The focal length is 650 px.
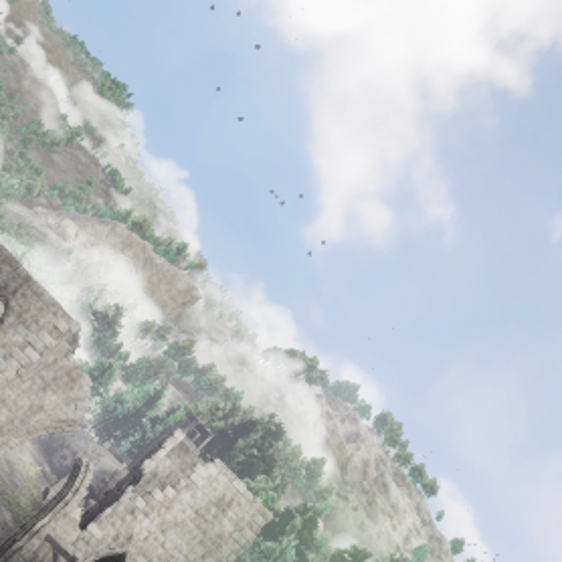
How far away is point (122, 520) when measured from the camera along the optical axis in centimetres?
3023

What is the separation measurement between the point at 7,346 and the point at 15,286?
2778mm

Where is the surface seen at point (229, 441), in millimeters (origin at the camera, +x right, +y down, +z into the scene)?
(-5703, 19462, 78083)

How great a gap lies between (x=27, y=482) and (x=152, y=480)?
20.2 m

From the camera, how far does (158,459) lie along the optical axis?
34955 mm

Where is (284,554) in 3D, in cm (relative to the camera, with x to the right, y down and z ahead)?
(73, 3206, 7466)

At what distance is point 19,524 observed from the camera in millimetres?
41631

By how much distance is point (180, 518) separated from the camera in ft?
102

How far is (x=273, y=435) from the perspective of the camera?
77.9 meters

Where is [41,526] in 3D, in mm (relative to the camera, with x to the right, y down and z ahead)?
(-10187, 10768, 29205)

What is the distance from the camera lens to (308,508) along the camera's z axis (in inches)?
3109

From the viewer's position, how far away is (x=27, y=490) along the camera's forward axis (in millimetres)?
49762

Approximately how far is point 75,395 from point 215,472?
7.45 metres

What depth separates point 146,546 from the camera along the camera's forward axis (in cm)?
3025

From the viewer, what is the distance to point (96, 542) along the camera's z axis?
2971cm
